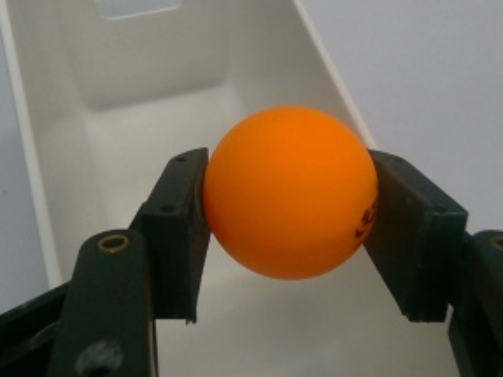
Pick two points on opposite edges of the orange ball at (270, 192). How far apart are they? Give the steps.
True span ≈ 4.1 cm
Endpoints: (204, 192), (375, 192)
Apparent span = 375 - 204 = 171 px
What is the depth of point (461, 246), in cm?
7.5
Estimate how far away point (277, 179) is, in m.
0.083
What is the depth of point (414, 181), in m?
0.084
